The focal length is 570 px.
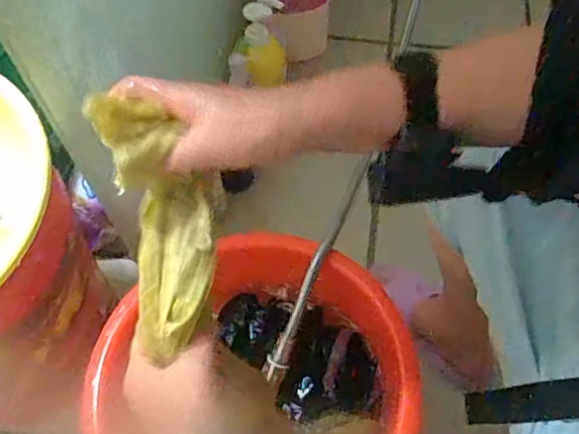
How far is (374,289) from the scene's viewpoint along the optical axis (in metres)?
0.596

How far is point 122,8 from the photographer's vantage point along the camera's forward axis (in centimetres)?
91.5

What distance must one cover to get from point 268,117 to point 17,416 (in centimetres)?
57.2

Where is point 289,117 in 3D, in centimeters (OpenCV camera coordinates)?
(0.0, -6.1, 34.8)

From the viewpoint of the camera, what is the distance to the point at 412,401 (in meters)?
0.600

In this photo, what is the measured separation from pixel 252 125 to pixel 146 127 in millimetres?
72

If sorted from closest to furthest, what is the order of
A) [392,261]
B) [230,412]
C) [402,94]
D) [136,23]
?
[402,94], [230,412], [392,261], [136,23]

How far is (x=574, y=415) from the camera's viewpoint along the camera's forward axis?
45.8 centimetres

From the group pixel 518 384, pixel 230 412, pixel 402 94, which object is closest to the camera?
pixel 402 94

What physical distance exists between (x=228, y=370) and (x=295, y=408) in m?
0.081

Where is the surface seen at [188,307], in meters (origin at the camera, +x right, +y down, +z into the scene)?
(-0.065, 0.058, 0.365)

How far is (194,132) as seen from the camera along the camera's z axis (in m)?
0.362

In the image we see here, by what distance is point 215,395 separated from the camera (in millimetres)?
590

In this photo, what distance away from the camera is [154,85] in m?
0.376

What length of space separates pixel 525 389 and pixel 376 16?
35.28 inches

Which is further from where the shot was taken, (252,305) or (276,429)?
(252,305)

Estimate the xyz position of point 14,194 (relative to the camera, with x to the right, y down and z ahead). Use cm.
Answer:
(-29.0, -2.4, 60.1)

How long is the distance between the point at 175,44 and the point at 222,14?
106 millimetres

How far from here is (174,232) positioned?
37.8 centimetres

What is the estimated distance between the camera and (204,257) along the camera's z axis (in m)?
0.377

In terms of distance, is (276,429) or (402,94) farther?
(276,429)

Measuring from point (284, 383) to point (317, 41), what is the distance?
75.8 centimetres

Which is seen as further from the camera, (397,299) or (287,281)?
(397,299)
